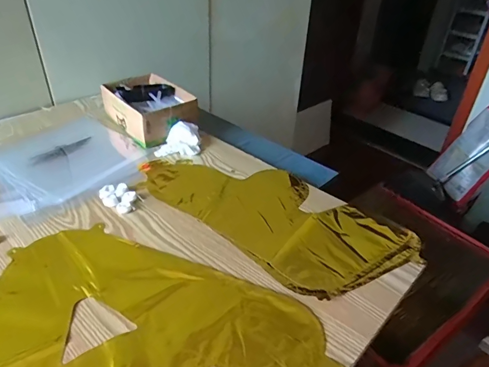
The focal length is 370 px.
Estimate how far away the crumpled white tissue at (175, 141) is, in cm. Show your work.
Edge pixels: (154, 151), (200, 151)
Physical size: about 8.7 cm
Size in pixels = 200 - 154 = 46 px
Distance = focal length * physical size / size in pixels = 370 * 8.7 / 46 = 70.0 cm
